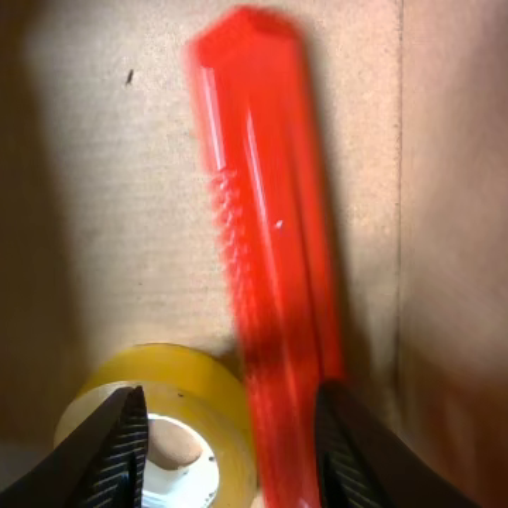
[INFO] TCP lateral offset to the yellow tape roll near (195, 394) (cm): left 0.9
[INFO] remaining end effector advance to the yellow tape roll near (195, 394) (cm): 1.9
[INFO] the red plastic box cutter near (249, 58) from gripper fingertips (cm): 7.6
